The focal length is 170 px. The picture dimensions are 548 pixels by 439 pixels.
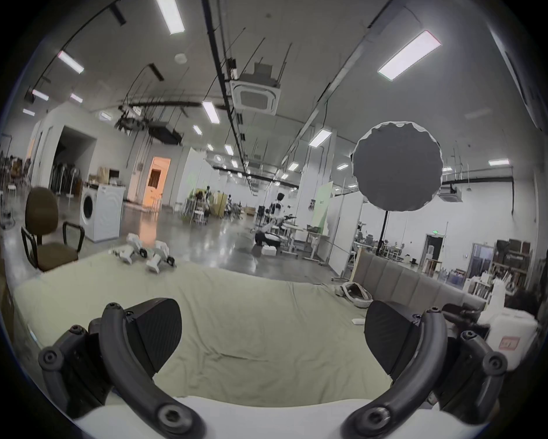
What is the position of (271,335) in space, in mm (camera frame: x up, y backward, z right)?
(-489, -590, -12)

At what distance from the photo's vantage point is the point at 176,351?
0.361 metres

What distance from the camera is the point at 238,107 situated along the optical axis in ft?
10.920

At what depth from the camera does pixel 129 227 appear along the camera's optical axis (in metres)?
2.819

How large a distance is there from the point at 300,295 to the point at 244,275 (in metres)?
0.435

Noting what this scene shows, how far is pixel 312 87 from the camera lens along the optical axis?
413.8 cm

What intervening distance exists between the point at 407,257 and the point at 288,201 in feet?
25.424

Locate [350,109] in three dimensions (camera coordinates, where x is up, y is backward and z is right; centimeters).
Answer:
(387.5, -456.3, 268.2)

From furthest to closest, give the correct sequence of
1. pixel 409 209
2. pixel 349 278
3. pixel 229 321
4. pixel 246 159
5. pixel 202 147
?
pixel 246 159 → pixel 202 147 → pixel 349 278 → pixel 409 209 → pixel 229 321

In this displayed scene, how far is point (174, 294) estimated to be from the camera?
2.219 feet

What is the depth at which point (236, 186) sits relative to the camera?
7775 mm

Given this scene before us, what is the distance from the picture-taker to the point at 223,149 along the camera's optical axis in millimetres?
7596

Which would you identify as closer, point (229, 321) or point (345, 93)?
point (229, 321)

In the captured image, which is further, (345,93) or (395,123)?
(345,93)

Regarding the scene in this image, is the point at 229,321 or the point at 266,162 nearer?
the point at 229,321

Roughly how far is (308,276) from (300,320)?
7.406 ft

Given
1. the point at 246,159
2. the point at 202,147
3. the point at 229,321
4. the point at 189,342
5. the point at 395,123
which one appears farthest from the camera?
the point at 246,159

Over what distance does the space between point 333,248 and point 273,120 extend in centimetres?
606.8

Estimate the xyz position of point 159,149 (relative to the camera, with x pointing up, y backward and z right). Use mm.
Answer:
(3234, -6027, -5305)

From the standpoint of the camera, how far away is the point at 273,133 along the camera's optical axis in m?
7.412

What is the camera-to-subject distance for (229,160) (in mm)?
7785

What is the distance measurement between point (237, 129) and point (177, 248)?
5606mm

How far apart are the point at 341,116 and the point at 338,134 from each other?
1.294 metres
